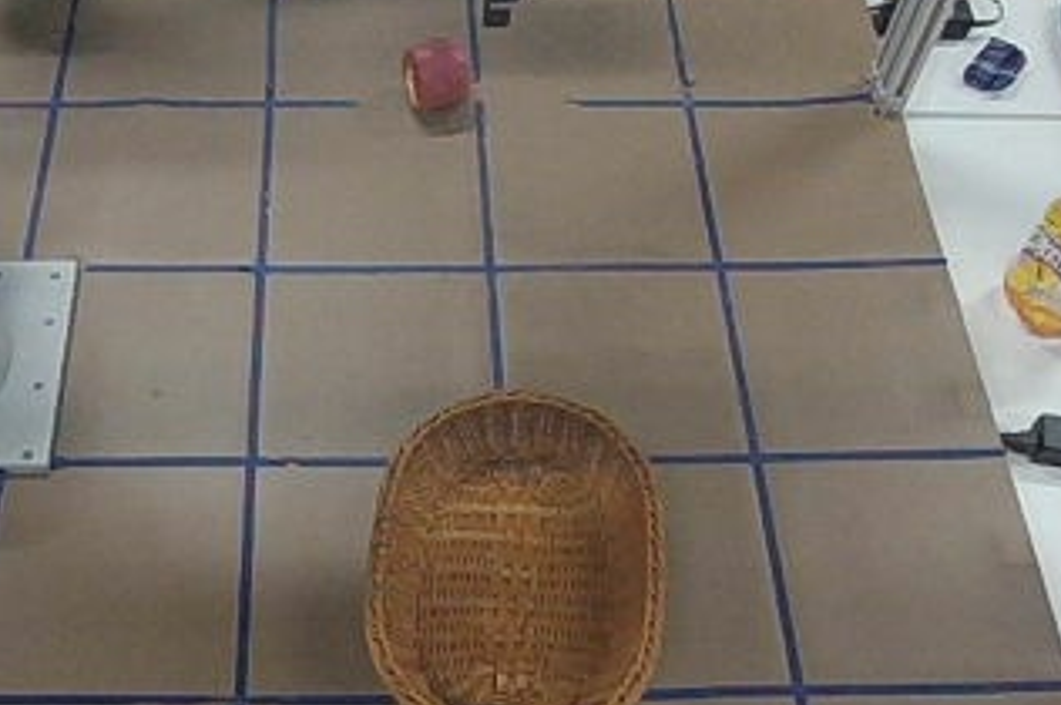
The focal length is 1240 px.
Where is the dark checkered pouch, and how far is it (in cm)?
(995, 65), 152.2 cm
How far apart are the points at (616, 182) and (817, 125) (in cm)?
24.9
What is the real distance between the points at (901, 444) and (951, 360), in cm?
12.1
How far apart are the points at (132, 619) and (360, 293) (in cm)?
42.0
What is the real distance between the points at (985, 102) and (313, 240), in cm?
87.1
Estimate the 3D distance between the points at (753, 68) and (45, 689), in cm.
106.1
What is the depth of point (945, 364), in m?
1.228
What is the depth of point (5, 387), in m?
1.206
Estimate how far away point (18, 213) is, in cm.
134.2
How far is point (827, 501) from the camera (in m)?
1.153
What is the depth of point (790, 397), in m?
1.219
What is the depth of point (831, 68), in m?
1.443
